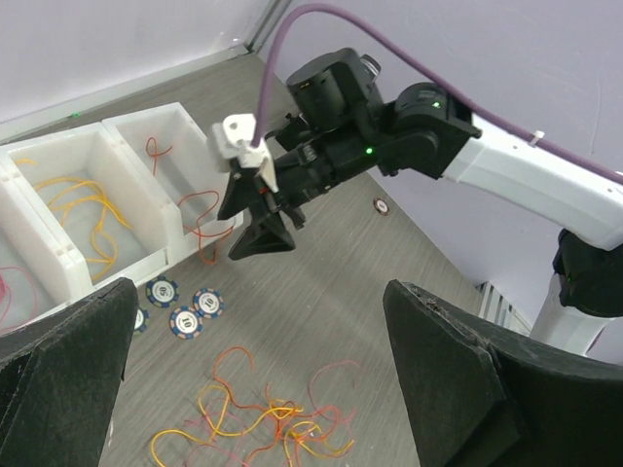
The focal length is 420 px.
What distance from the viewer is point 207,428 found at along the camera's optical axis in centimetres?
45.0

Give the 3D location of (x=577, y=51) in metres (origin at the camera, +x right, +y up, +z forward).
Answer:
(0.411, 0.283, 0.687)

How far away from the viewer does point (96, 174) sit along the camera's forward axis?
49.3cm

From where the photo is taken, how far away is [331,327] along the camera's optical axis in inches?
24.71

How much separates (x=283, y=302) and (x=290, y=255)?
0.082 m

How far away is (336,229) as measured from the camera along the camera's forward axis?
29.30 inches

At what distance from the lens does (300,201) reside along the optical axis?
44.9 centimetres

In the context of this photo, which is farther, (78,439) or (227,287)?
(227,287)

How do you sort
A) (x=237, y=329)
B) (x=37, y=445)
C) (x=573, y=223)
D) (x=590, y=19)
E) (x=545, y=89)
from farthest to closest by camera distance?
(x=545, y=89) → (x=590, y=19) → (x=237, y=329) → (x=573, y=223) → (x=37, y=445)

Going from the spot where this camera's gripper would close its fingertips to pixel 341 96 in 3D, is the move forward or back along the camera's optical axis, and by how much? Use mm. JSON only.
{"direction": "forward", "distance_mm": 245}

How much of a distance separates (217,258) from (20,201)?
0.251 m

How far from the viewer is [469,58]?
0.753 m

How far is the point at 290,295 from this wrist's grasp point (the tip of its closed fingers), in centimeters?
46.8

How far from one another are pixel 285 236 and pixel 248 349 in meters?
0.168

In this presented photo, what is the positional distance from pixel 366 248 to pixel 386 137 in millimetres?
385

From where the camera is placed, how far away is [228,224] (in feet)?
1.842

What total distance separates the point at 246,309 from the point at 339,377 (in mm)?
164

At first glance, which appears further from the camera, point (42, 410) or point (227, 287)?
point (227, 287)

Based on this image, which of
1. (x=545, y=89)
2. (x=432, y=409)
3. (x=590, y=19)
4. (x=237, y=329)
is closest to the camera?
(x=432, y=409)

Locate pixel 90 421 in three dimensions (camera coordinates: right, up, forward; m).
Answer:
(-0.057, -0.048, 0.103)

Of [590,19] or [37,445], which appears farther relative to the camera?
[590,19]

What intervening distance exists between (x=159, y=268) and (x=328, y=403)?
0.285 m

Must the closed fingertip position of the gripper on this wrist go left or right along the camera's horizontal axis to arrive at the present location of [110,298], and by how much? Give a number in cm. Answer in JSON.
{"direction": "left", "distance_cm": 4.2}

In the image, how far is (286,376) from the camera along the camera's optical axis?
21.32 inches

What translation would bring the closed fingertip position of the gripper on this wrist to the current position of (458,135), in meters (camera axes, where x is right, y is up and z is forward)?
(0.144, 0.105, 0.233)

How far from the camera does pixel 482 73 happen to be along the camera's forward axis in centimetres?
75.7

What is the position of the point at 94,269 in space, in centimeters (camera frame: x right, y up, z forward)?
(-24.4, -4.0, 45.3)
